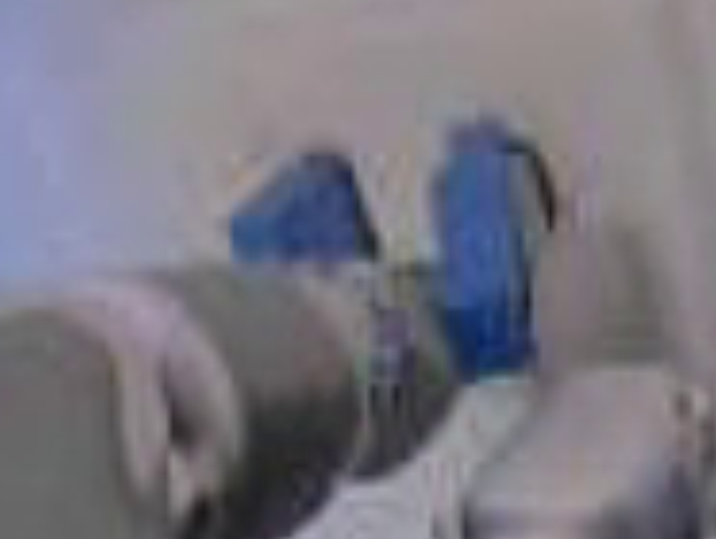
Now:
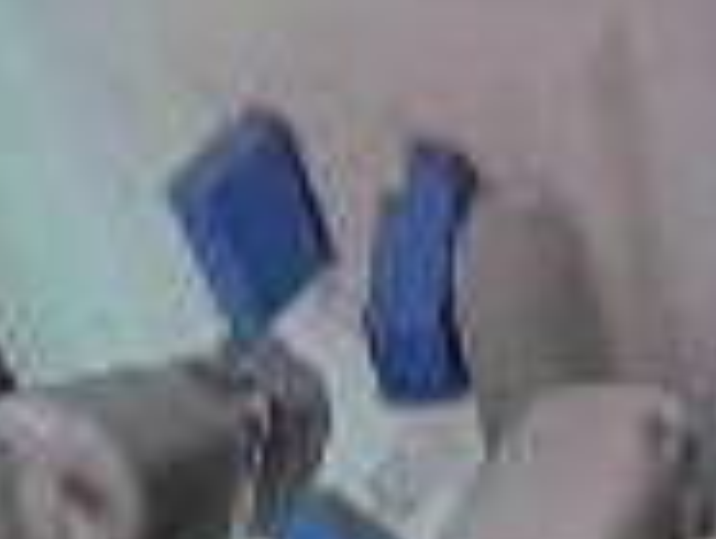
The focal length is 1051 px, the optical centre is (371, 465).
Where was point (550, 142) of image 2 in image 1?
[600, 133]
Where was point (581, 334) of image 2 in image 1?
[648, 305]
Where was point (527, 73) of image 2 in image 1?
[586, 47]
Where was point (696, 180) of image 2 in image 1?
out of view
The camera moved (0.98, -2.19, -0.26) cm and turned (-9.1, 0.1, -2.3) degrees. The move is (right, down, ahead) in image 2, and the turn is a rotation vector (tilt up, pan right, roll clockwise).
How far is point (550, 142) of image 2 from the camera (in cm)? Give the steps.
Same point in image 1: (600, 133)
Lens distortion: too large to triangulate
Depth by eye ≈ 11.9 cm
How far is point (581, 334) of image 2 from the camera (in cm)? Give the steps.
Same point in image 1: (648, 305)
Lens distortion: too large to triangulate
Depth by eye ≈ 12.7 cm
